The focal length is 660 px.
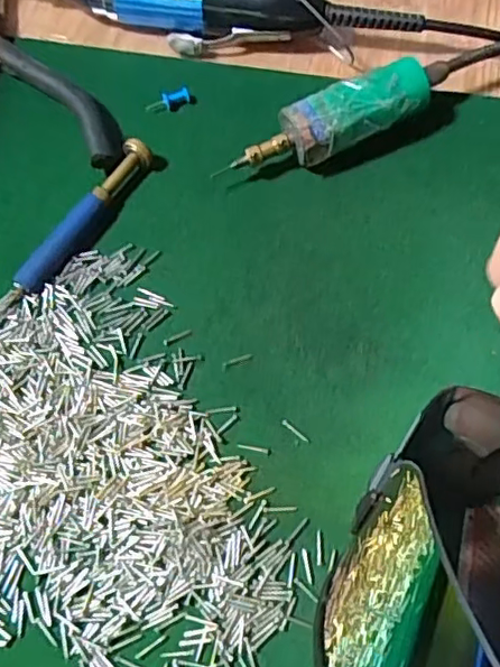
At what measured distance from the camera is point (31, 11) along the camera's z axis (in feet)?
1.25

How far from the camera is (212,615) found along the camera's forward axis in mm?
225

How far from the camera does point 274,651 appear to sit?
0.721ft

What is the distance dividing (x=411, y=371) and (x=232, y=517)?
90 millimetres

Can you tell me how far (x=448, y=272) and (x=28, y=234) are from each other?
0.19m

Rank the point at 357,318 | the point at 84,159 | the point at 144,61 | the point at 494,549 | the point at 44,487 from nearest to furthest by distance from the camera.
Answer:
the point at 494,549
the point at 44,487
the point at 357,318
the point at 84,159
the point at 144,61

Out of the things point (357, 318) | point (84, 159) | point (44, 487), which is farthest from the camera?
point (84, 159)

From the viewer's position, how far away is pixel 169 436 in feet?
0.83

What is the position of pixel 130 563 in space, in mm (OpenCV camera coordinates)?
(-42, 82, 234)

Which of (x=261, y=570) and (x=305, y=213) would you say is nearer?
(x=261, y=570)

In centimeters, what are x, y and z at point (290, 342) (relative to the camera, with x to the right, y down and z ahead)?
(1.7, 0.4, 27.1)

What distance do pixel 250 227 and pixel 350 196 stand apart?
48 millimetres

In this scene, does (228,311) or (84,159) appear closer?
(228,311)

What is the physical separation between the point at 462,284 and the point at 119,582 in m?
0.18

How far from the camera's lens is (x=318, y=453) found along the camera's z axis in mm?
248

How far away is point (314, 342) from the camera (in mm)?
270

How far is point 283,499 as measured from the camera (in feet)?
0.79

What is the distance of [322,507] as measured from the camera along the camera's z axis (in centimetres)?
23.9

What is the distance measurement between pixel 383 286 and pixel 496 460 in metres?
0.09

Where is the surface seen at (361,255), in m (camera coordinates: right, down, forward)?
(0.049, -0.034, 0.287)

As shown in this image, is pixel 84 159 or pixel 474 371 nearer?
pixel 474 371

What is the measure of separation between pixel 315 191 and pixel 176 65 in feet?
0.35

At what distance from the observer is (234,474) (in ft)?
0.81
